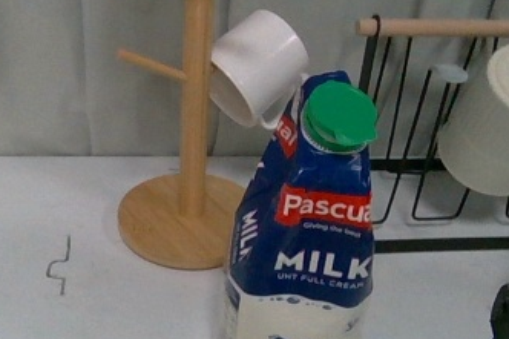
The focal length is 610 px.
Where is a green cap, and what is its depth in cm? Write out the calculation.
Pixel: (339, 112)
Edge pixels: (304, 117), (376, 117)
Size in the image = 376 − 304 = 72 px
True size ≈ 3.1 cm
Distance from the camera = focal length × true size ÷ size in the image = 610 × 3.1 ÷ 72 = 26.3 cm
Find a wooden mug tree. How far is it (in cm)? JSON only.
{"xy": [177, 218], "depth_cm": 52.2}
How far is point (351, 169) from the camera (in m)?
0.267
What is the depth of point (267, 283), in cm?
29.9
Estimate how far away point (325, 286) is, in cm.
29.5
